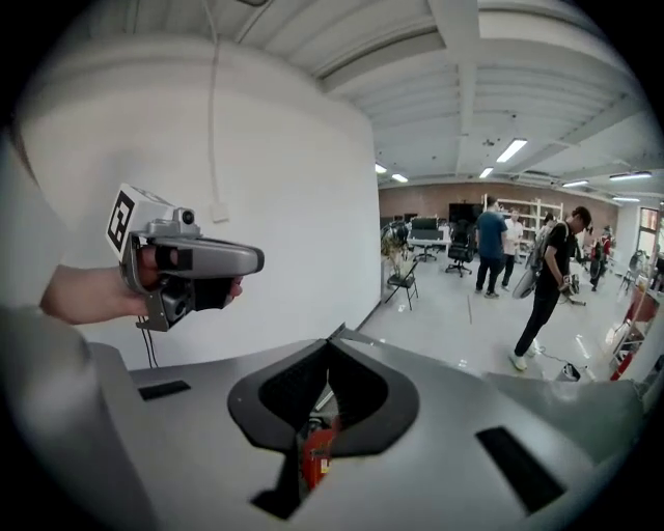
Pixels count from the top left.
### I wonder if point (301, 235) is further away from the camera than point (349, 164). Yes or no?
no

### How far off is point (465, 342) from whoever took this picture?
4.9 feet

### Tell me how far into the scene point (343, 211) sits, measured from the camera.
4.9 feet

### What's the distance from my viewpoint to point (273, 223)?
3.1 feet

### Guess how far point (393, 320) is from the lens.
7.1 feet

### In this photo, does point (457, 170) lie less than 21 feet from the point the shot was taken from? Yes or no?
yes

